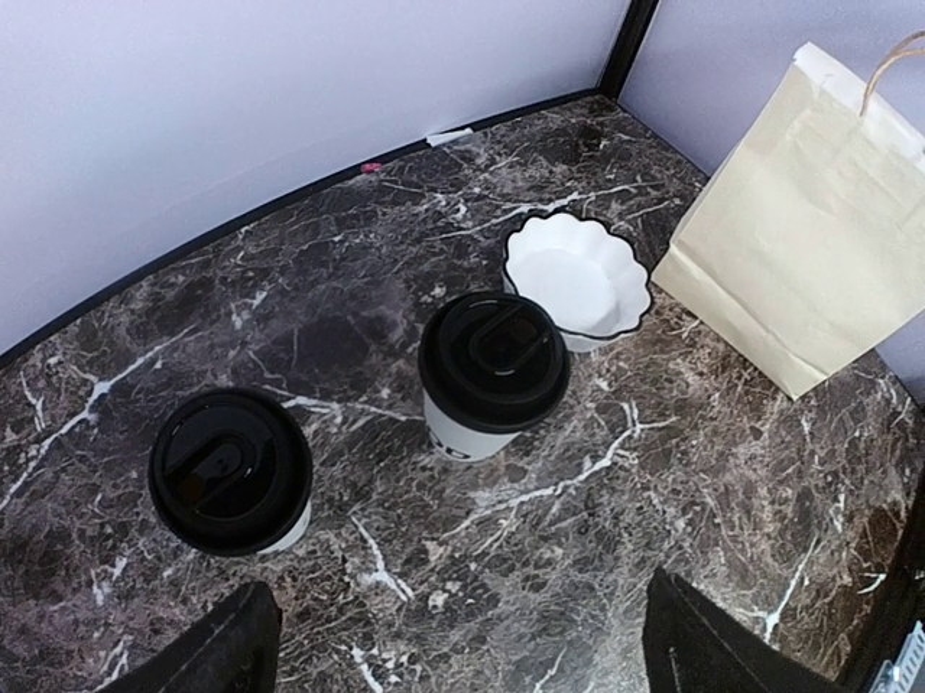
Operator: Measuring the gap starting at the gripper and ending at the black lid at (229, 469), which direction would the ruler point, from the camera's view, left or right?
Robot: left
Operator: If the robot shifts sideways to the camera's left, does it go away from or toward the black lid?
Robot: toward
